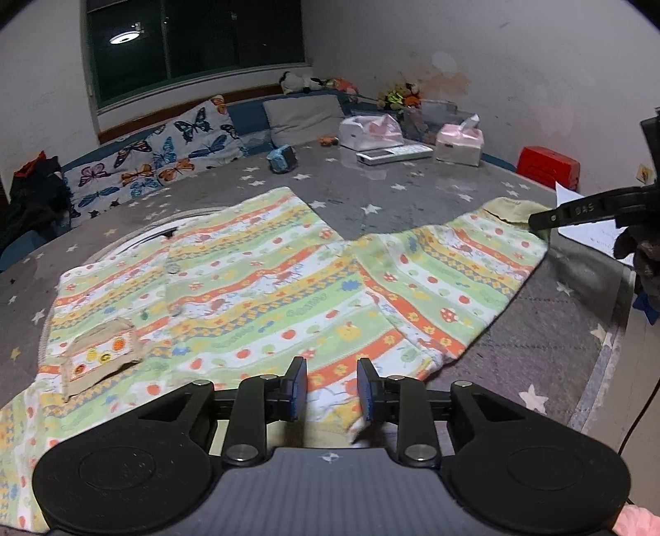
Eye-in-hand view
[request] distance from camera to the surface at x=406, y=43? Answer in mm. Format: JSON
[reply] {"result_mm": 1644}
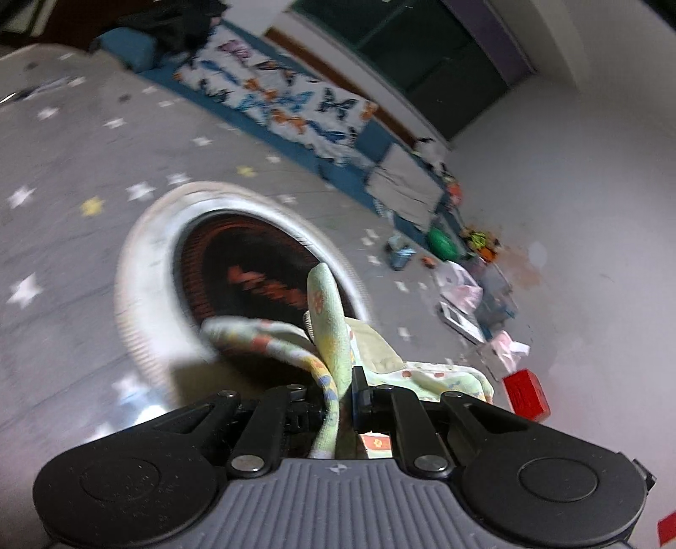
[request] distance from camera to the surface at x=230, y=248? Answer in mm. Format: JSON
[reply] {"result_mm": 315}
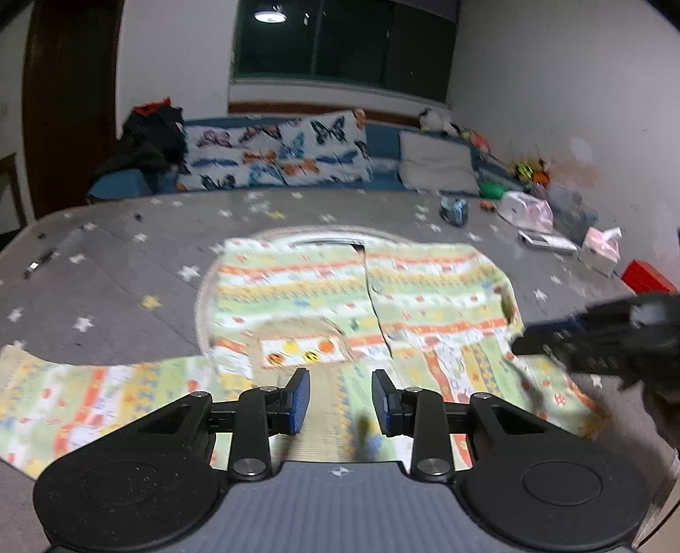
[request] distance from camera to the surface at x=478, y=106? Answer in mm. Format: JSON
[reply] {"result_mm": 2290}
